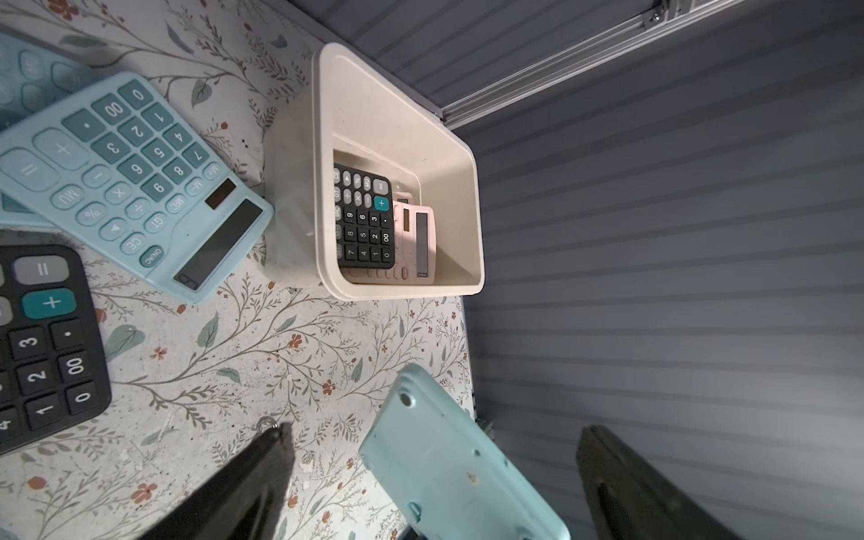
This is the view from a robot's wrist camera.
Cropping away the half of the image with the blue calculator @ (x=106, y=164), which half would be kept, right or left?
right
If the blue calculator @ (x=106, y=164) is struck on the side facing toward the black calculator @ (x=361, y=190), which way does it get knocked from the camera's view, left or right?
left
